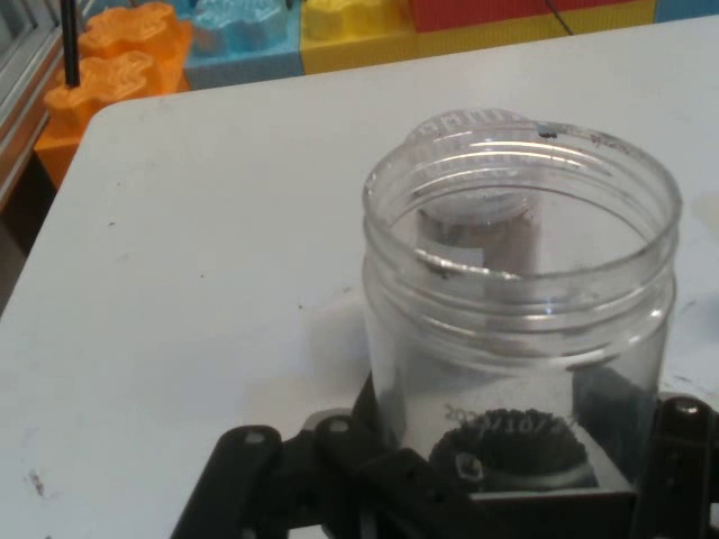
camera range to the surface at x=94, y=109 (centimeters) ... 75.5
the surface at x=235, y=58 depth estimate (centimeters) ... 85.4
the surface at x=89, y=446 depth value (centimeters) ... 35.3
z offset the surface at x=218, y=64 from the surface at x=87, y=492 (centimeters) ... 52.2
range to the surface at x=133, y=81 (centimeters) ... 76.7
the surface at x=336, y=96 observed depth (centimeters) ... 57.7
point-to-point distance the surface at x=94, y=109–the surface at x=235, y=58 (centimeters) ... 18.9
